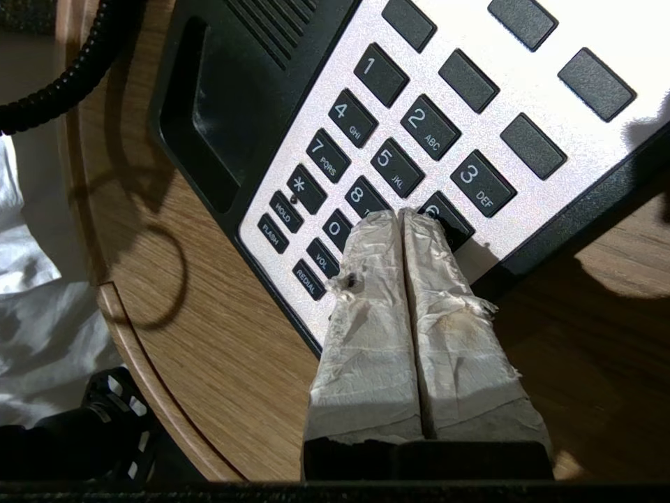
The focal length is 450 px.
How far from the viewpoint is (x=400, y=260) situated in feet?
0.341

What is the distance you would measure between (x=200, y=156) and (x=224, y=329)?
9.8 centimetres

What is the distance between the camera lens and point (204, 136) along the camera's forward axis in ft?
0.661

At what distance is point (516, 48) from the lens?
0.319ft

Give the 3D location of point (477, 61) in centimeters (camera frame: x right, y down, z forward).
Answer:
(3.3, -4.5, 10.4)

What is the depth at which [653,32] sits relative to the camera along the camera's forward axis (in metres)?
0.081

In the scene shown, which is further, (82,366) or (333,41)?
(82,366)

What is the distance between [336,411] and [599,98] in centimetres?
8.2

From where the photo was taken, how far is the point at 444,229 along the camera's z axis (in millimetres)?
118

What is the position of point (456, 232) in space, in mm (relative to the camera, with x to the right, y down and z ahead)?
(33, -5, 119)

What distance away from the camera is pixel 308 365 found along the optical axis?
21.5 centimetres

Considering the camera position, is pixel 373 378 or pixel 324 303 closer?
pixel 373 378

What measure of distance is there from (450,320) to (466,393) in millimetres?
16

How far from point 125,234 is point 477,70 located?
0.816ft

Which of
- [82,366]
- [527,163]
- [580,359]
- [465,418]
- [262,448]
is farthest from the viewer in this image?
[82,366]

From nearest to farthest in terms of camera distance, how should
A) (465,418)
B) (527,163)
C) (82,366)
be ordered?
(465,418) < (527,163) < (82,366)

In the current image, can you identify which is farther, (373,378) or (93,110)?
(93,110)

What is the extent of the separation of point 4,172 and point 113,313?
334mm

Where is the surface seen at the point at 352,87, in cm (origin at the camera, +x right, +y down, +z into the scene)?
(0.5, -4.7, 12.8)

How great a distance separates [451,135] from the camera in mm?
113

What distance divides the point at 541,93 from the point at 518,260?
0.040m

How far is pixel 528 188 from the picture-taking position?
0.341ft

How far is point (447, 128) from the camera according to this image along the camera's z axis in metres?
0.113
